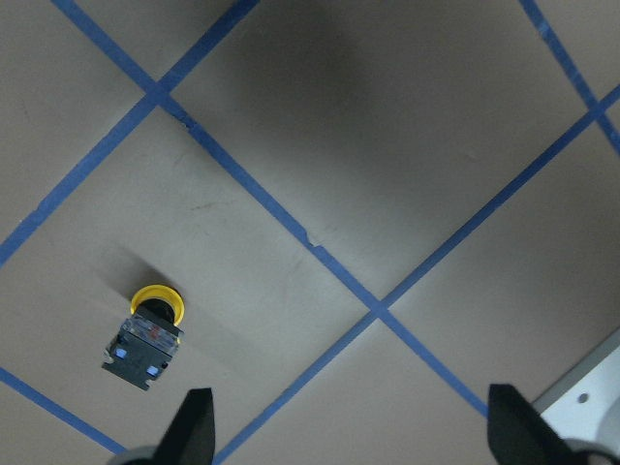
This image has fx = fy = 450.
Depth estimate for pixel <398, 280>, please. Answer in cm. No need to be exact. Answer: 35 centimeters.
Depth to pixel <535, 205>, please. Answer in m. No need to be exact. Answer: 0.35 meters.
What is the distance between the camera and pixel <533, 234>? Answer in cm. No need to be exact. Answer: 36 centimeters.
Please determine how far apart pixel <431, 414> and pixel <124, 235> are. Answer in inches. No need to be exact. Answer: 11 inches.
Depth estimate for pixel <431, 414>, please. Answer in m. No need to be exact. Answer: 0.39 meters.
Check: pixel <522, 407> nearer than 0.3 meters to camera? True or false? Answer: True.
